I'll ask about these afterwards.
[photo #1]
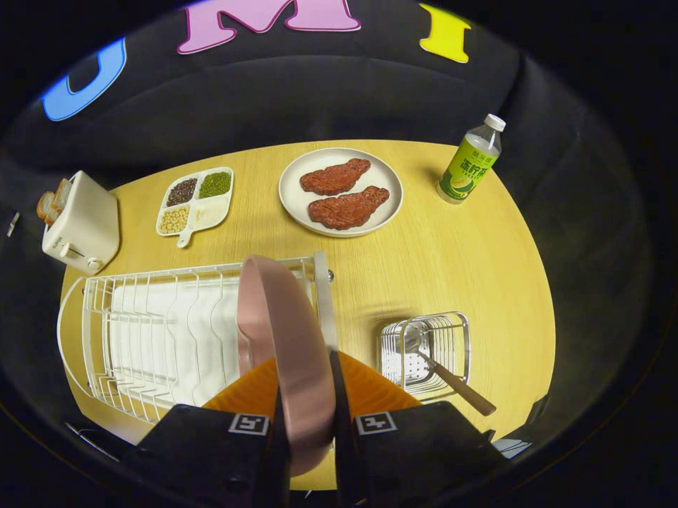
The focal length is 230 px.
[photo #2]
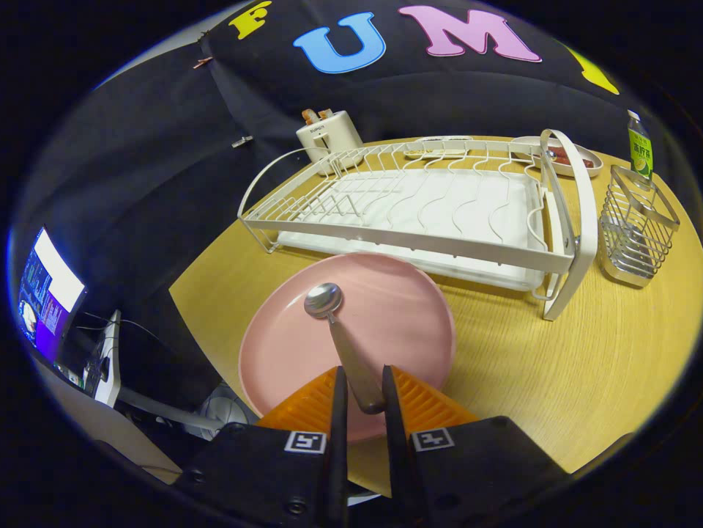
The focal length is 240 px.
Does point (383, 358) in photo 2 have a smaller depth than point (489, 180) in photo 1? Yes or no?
Yes
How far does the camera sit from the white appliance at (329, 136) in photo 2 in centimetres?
47.2
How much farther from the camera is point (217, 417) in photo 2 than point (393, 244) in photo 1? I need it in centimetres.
53.3
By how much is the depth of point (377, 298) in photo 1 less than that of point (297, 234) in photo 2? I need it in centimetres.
8.0
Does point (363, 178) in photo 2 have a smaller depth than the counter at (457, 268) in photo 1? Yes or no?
No
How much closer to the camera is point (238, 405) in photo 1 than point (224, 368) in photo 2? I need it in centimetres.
16.9
